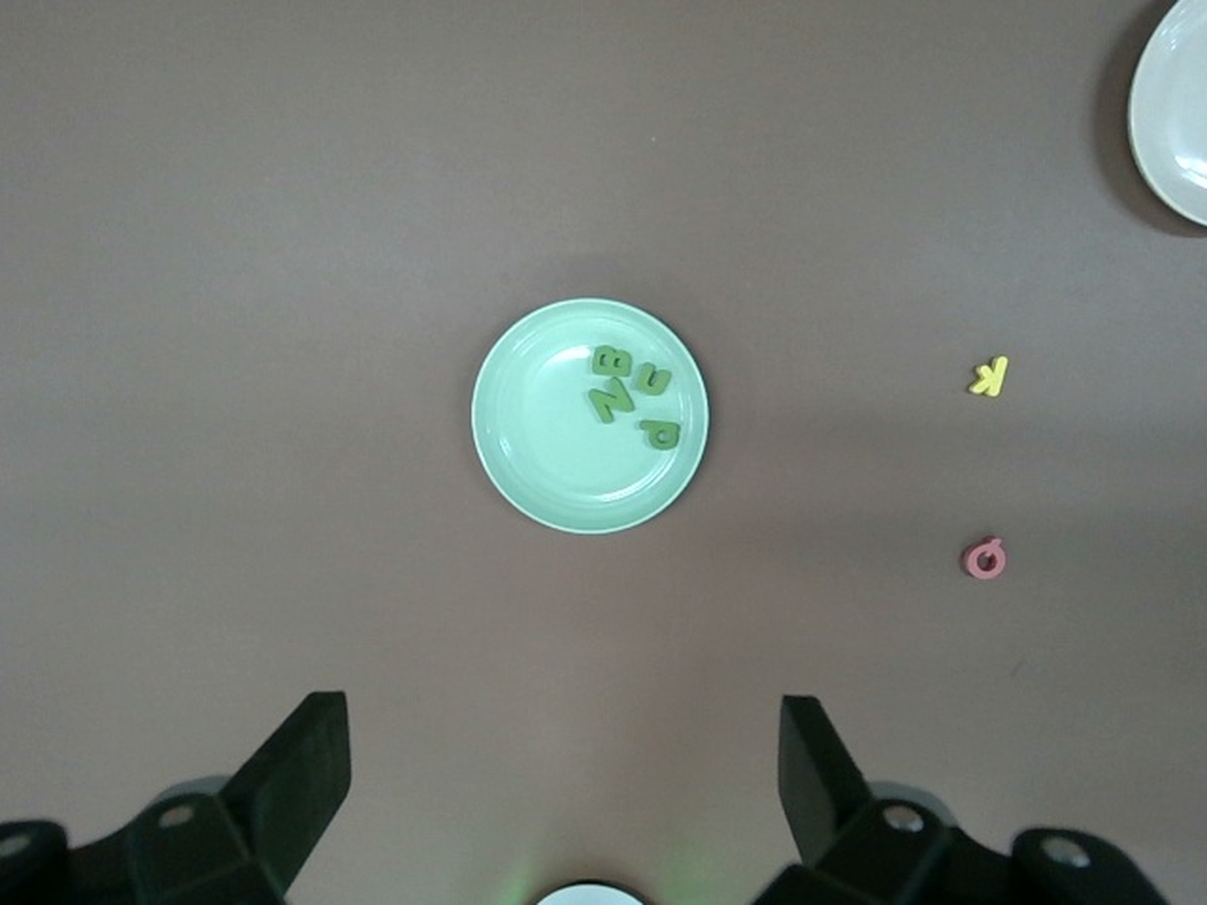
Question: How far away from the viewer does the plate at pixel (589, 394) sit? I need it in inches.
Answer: That's 24.9 inches.

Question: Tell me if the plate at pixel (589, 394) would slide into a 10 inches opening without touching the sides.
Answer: Yes

